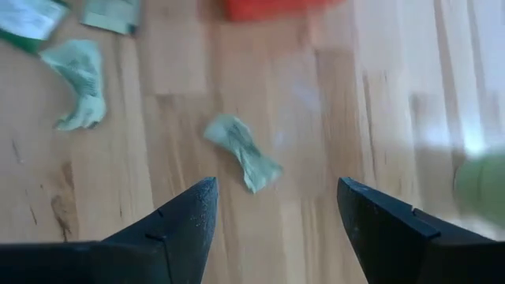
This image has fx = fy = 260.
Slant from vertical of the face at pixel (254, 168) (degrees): 74
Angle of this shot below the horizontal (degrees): 75
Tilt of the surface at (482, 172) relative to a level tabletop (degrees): 74
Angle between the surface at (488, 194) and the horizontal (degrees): 74
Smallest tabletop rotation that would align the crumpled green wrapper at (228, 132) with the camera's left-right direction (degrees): 50
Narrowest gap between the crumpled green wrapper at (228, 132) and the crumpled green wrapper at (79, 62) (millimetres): 61
